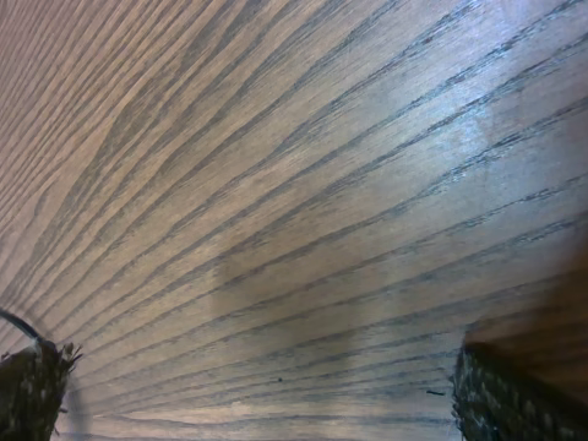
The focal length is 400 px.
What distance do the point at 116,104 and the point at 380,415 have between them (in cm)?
14.1

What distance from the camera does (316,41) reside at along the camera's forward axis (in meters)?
0.102

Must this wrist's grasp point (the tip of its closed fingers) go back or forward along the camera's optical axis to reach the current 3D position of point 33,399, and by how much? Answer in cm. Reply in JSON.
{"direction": "back", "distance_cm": 1.7}

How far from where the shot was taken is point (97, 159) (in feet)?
0.530

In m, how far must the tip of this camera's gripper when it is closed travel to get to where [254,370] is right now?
0.049

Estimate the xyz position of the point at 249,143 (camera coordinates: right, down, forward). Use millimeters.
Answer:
(-14, -23, 119)

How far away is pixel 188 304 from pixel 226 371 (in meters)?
0.029

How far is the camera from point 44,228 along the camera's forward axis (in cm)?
19.8

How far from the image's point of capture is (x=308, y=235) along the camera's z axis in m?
0.116

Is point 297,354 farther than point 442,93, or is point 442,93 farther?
point 297,354

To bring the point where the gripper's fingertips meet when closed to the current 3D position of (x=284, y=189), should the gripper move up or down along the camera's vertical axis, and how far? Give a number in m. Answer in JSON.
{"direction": "up", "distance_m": 0.044}

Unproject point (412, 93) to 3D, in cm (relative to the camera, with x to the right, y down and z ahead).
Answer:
(2.7, -2.9, 9.3)

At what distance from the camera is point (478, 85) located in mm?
86

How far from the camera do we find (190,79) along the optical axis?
126 mm

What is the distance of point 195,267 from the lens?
0.144 meters

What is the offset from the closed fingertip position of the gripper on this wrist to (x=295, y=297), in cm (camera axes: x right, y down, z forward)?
(0.7, -1.1, 2.8)

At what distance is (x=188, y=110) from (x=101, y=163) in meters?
0.057

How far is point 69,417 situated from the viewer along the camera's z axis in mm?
232

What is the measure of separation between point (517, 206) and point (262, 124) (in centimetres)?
6.8

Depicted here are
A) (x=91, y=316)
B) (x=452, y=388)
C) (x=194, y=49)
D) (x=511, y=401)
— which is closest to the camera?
(x=511, y=401)

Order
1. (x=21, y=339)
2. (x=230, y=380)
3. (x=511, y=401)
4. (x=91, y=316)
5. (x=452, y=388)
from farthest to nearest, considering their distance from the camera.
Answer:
1. (x=21, y=339)
2. (x=91, y=316)
3. (x=230, y=380)
4. (x=452, y=388)
5. (x=511, y=401)

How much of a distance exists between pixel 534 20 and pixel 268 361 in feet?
0.382

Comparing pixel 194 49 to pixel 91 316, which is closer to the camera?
pixel 194 49

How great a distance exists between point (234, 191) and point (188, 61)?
0.146 feet

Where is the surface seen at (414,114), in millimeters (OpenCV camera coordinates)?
(28, -24, 94)

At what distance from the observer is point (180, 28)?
12.4 centimetres

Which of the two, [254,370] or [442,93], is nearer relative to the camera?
[442,93]
